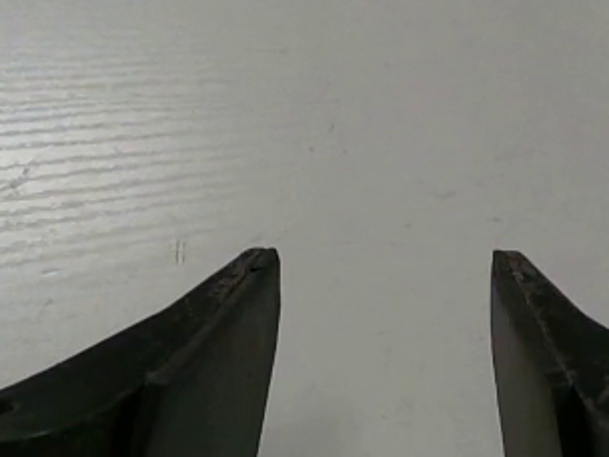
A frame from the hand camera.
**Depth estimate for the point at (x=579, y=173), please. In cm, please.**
32.2 centimetres

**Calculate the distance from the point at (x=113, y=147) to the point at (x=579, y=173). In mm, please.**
192 millimetres

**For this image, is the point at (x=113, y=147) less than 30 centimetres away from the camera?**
yes

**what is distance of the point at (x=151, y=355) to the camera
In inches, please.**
3.8 inches

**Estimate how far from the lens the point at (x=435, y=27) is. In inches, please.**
11.8 inches

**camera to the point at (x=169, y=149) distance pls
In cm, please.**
24.4 centimetres

